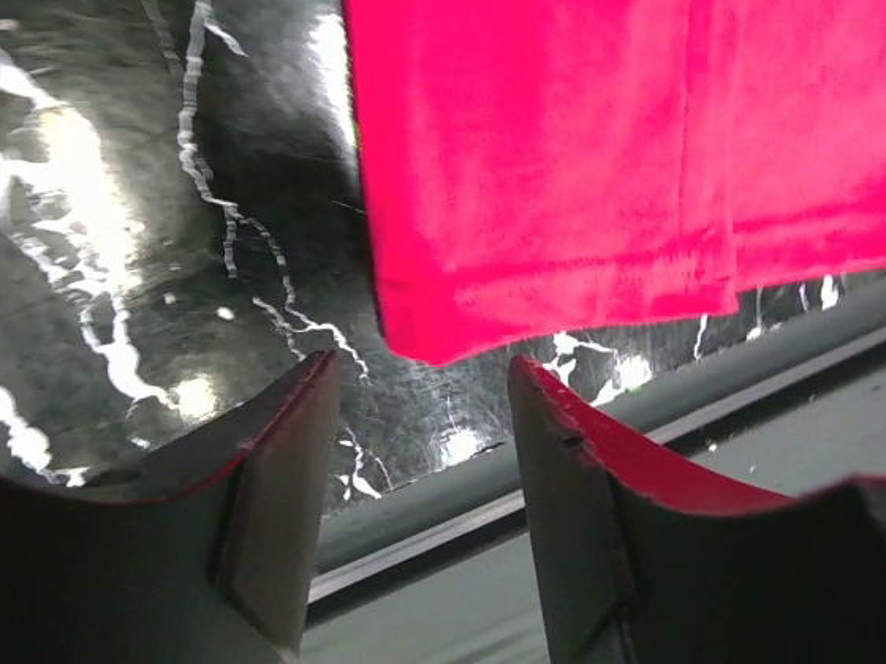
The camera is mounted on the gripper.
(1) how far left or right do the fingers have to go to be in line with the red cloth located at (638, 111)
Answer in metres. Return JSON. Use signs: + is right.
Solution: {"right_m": 0.063}
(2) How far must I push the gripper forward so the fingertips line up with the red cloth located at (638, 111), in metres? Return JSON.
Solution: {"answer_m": 0.077}
